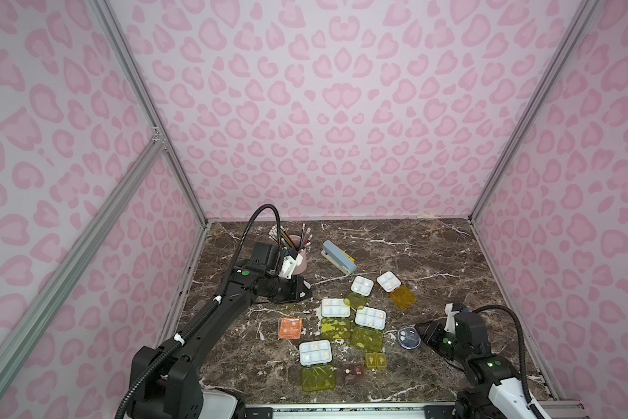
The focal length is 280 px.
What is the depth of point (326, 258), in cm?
109.7
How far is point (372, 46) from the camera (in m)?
0.80
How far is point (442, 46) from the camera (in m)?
0.79
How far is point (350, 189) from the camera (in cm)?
116.5
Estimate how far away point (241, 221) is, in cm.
123.5
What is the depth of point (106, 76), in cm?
74.1
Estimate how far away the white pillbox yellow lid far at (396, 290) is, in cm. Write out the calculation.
Physical span ≈ 15.3 cm
Edges: (380, 274), (412, 306)
Span in pixels = √((412 - 380)² + (306 - 274)²) = 45 px
Distance = focal length × physical span / span in pixels = 280 × 15.3 / 45 = 95.2 cm
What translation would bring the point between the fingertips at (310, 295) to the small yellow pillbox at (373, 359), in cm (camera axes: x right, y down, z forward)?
18.5, 19.5, 2.6
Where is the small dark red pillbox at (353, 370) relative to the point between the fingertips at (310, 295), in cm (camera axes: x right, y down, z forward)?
12.6, 23.0, 3.3
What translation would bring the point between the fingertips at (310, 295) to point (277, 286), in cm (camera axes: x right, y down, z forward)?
-7.5, -4.3, -11.5
